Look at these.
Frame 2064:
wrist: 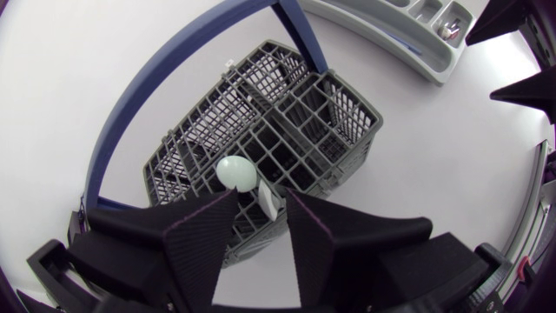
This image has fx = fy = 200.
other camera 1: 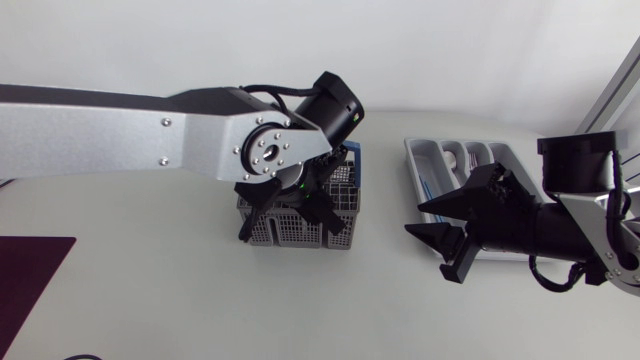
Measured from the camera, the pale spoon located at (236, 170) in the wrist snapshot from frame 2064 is 0.127 m away.
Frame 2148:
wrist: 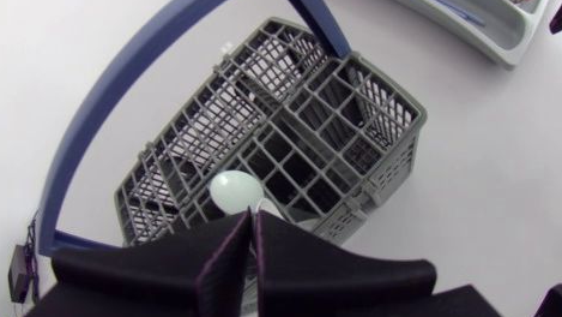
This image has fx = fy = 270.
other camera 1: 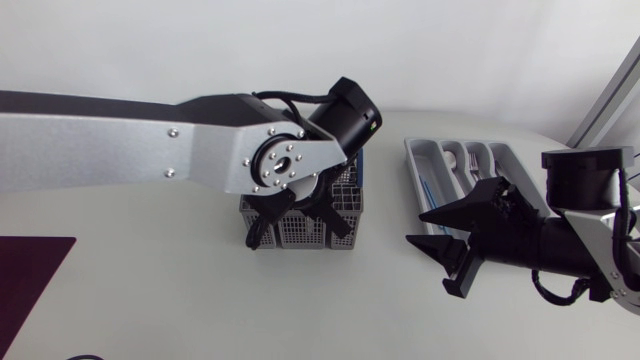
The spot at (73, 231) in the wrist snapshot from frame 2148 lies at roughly 0.452 m from the camera.
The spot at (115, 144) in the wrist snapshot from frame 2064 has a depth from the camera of 0.083 m.
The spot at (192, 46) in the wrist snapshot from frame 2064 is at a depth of 0.080 m.
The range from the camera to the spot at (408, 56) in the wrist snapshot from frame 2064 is 0.209 m.
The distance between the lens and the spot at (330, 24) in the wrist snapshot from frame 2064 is 0.320 m.
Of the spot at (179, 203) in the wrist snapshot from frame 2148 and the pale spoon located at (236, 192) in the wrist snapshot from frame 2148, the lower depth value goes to the pale spoon located at (236, 192) in the wrist snapshot from frame 2148.
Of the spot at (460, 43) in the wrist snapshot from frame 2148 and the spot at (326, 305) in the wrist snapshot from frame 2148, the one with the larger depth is the spot at (460, 43) in the wrist snapshot from frame 2148.
